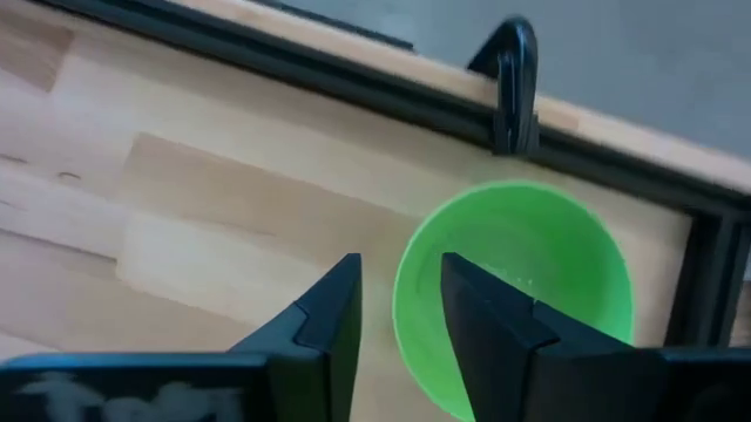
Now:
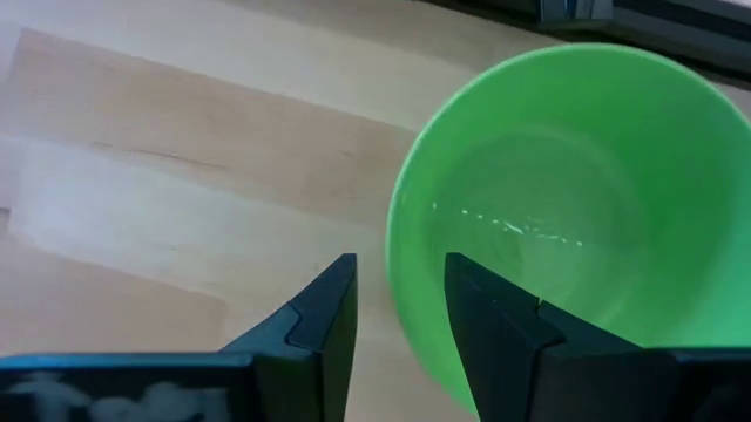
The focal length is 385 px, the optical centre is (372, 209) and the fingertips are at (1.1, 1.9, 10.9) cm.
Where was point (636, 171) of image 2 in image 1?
[556, 254]
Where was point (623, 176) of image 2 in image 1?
[549, 256]
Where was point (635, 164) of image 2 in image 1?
[555, 249]
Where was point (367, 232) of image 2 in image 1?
[377, 286]
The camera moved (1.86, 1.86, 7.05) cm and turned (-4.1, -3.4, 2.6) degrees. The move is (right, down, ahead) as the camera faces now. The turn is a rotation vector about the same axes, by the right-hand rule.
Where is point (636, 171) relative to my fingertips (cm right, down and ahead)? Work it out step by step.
In image 1: (556, 254)
Lens distortion: small
Corrected for the turn = (556, 254) rotated by (4.1, 3.4, -2.6) degrees = (585, 218)
Disparity in x = 585 - 636 = -51 px
Pixels from centre = 585 - 372 = 213 px
Depth = (focal length * move right - pixels from centre * move ahead) / disparity = (385 * 1.86 - 213 * 7.05) / (-51) = (716.1 - 1501.65) / (-51) = -785.55 / (-51) = 15.4 cm
Right of the camera = (x - centre x) * depth / focal length = (636 - 372) * 15.4 / 385 = 10.6 cm
Down from the camera = (y - centre y) * depth / focal length = (171 - 209) * 15.4 / 385 = -1.5 cm
From the fingertips = (right, down, depth) - fingertips = (10.6, -1.5, 15.4) - (1.1, 1.9, 10.9) = (9.5, -3.4, 4.5) cm
Would closing now pinch that exact spot? no
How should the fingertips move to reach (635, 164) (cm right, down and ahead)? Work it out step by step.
In image 1: (555, 249)
Lens distortion: small
Corrected for the turn = (555, 249) rotated by (4.1, 3.4, -2.6) degrees = (584, 213)
Disparity in x = 584 - 635 = -51 px
Pixels from centre = 584 - 372 = 212 px
Depth = (focal length * move right - pixels from centre * move ahead) / disparity = (385 * 1.86 - 212 * 7.05) / (-51) = (716.1 - 1494.6) / (-51) = -778.5 / (-51) = 15.3 cm
Right of the camera = (x - centre x) * depth / focal length = (635 - 372) * 15.3 / 385 = 10.5 cm
Down from the camera = (y - centre y) * depth / focal length = (164 - 209) * 15.3 / 385 = -1.8 cm
From the fingertips = (right, down, depth) - fingertips = (10.5, -1.8, 15.3) - (1.1, 1.9, 10.9) = (9.4, -3.7, 4.4) cm
Would closing now pinch that exact spot? no
